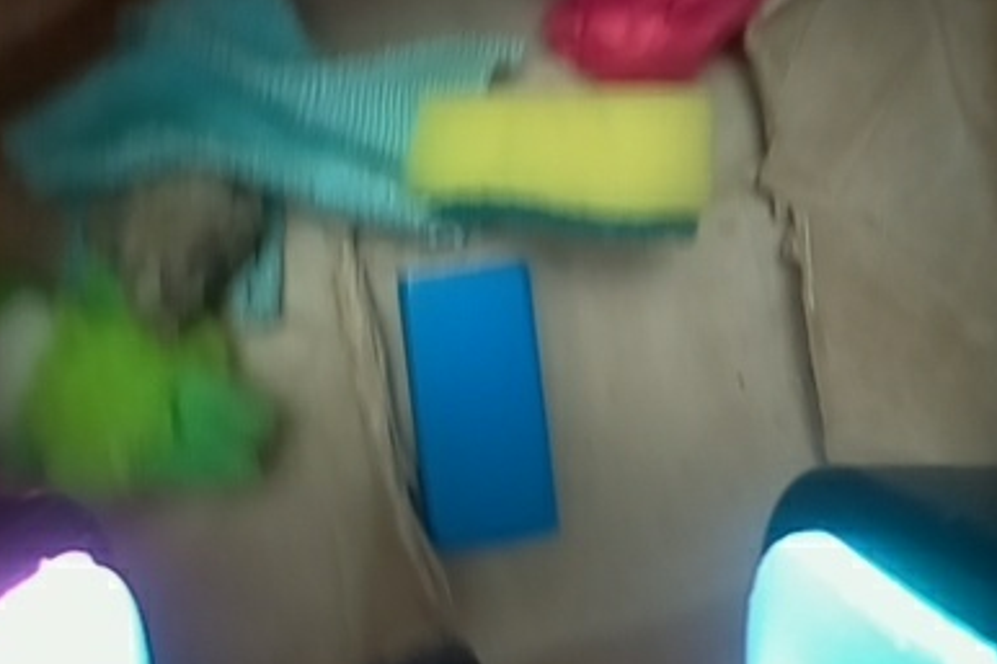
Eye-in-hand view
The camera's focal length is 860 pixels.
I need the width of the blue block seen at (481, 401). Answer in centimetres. Approximately 2.9 cm.
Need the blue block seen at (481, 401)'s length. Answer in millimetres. Approximately 62 mm.
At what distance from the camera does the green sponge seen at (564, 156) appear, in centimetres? Approximately 16.1 cm.
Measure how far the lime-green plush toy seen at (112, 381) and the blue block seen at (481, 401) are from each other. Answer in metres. Approximately 0.079 m.
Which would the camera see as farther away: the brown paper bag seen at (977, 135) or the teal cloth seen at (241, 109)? The brown paper bag.
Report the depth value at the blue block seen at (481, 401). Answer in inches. Approximately 7.5 in.
